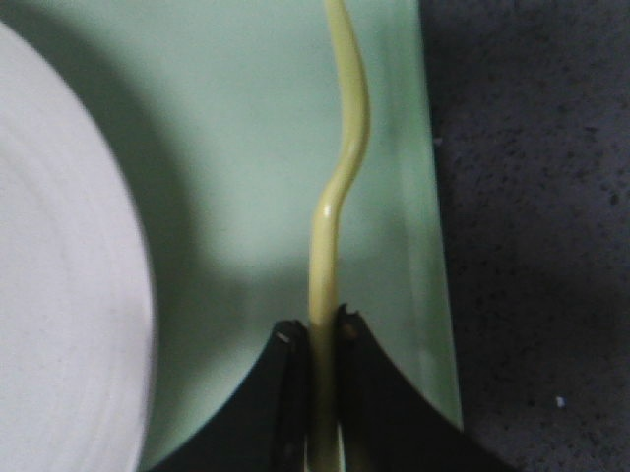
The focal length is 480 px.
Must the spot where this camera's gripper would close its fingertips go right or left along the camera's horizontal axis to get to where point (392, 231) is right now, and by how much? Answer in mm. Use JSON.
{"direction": "right", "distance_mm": 22}

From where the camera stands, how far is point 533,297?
151 millimetres

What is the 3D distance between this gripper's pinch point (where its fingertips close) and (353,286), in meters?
0.039

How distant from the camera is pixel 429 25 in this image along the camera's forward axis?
0.155 metres

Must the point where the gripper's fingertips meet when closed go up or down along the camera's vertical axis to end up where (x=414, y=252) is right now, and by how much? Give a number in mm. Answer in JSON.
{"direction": "up", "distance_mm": 23}

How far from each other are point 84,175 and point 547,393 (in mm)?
155

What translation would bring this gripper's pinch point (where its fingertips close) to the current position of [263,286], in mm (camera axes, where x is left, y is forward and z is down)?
(18, 38, -12)

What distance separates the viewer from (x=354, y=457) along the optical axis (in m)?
0.065

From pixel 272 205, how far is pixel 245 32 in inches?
2.21

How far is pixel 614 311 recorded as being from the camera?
149 millimetres

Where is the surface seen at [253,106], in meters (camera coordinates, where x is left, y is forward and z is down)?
(0.019, 0.156, -0.038)

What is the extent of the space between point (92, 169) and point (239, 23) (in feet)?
0.215

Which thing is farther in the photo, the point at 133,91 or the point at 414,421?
the point at 133,91

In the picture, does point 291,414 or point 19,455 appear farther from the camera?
point 19,455

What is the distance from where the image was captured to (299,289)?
0.504 ft

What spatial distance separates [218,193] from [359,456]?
108 millimetres

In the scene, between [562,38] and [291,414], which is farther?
[562,38]

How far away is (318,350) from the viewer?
104mm

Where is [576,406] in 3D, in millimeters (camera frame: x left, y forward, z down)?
(-81, 149, 56)

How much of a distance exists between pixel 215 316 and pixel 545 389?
10.5 centimetres

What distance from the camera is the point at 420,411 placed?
75 mm

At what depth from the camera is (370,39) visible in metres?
0.154

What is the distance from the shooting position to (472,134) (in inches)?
6.03

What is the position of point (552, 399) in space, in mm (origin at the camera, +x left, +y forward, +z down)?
(-74, 150, 54)

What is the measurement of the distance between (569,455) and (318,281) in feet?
0.340
